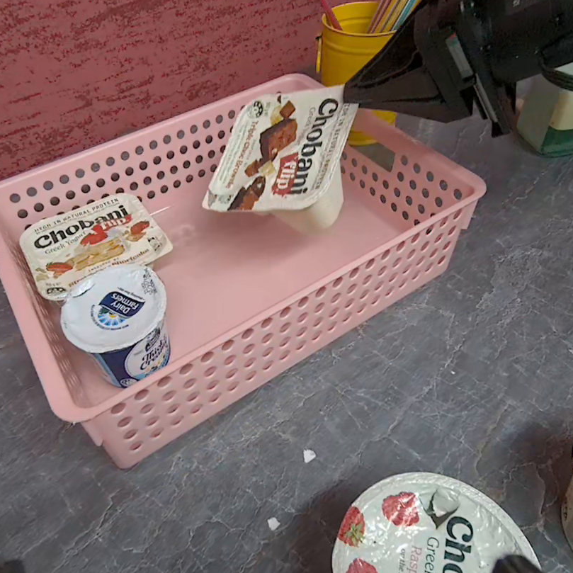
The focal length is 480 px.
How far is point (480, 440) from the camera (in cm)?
32.2
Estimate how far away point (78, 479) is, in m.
0.321
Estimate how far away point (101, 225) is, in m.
0.419
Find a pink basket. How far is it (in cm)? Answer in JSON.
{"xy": [256, 321], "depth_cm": 29.9}
